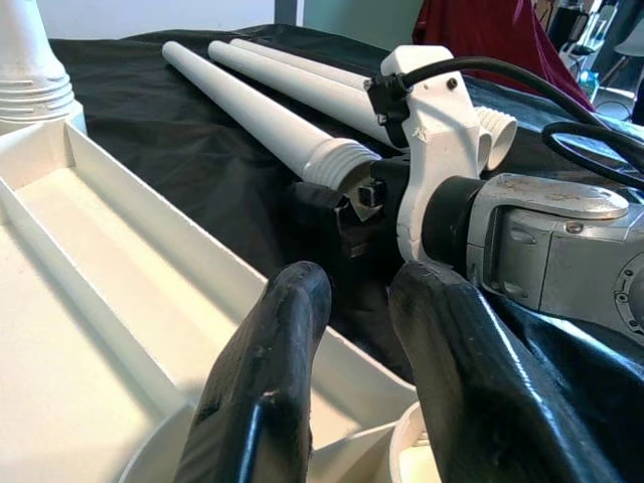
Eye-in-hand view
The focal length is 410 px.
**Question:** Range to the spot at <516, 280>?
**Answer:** Approximately 0.187 meters.

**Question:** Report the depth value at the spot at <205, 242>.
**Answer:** The depth is 0.208 meters.

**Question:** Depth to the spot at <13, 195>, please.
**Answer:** Close to 0.211 meters.

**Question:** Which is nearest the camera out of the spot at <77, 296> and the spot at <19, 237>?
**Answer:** Closer: the spot at <77, 296>

